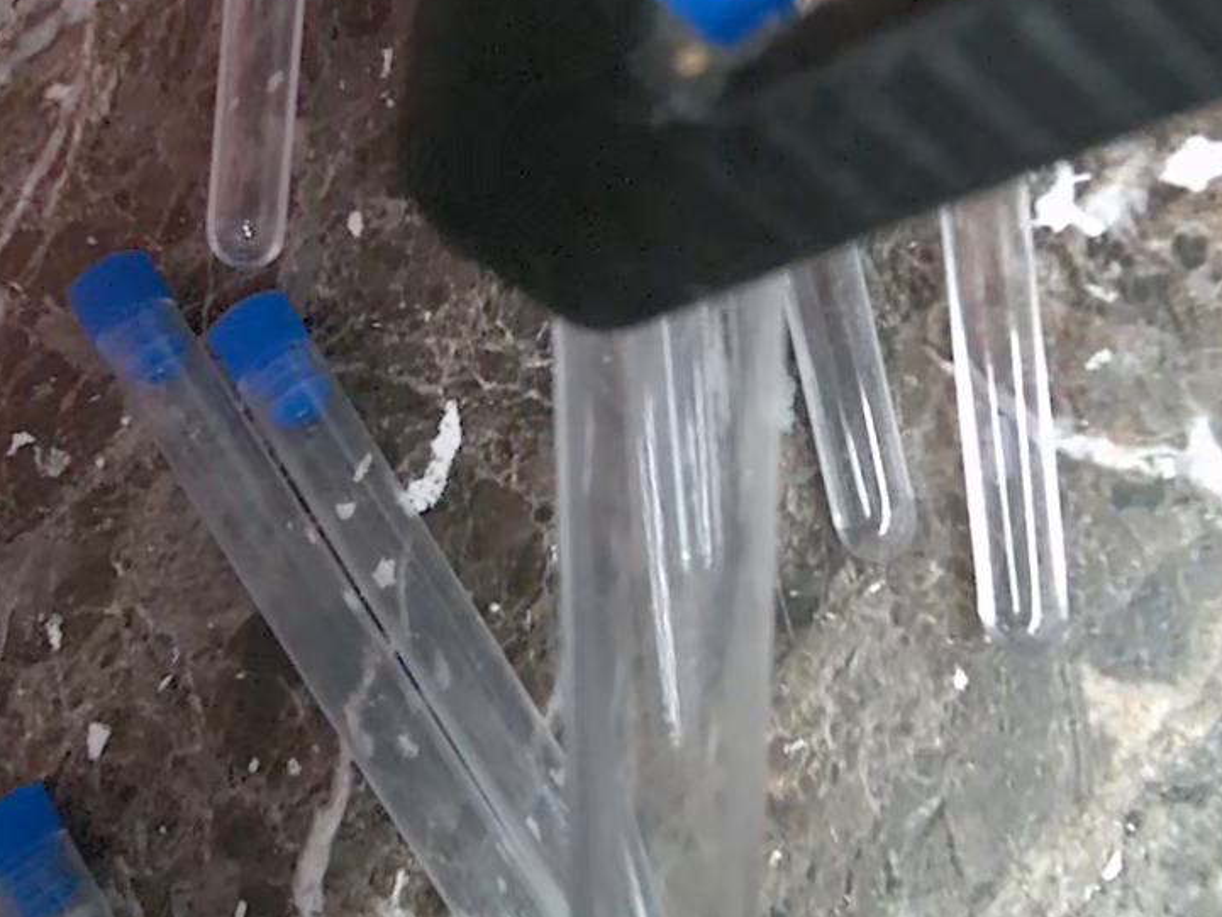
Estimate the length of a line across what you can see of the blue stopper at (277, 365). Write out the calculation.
True size ~ 2.3 cm
Edge pixels: (238, 306), (314, 420)
Size in the image = sqrt((314 - 238)**2 + (420 - 306)**2) = 137 px
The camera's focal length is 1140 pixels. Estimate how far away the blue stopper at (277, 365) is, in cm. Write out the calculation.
Distance = focal length * true size / size in the image = 1140 * 2.3 / 137 = 19.1 cm
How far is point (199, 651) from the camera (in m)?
0.210
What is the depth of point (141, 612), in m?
0.211
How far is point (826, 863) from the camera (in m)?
0.194
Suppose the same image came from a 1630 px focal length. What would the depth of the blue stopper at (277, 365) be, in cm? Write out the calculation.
Distance = focal length * true size / size in the image = 1630 * 2.3 / 137 = 27.4 cm
